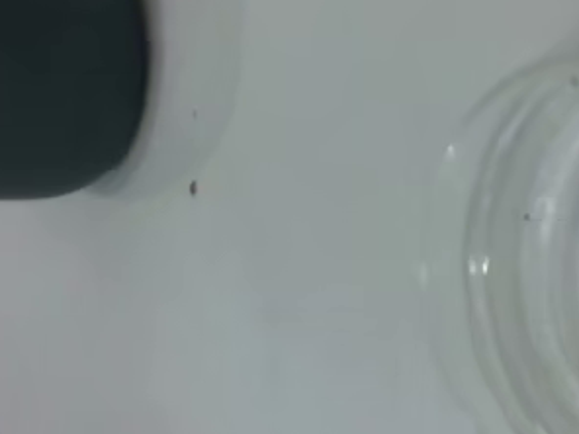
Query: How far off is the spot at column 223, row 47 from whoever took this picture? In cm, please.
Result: 33.3 cm
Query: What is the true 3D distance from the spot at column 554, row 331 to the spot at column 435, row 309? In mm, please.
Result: 36 mm
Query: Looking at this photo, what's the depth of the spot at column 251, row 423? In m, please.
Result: 0.326 m
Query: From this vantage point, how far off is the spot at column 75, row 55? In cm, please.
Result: 35.7 cm
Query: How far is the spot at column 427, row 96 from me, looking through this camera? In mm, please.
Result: 259 mm
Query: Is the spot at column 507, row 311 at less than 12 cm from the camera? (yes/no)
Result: no
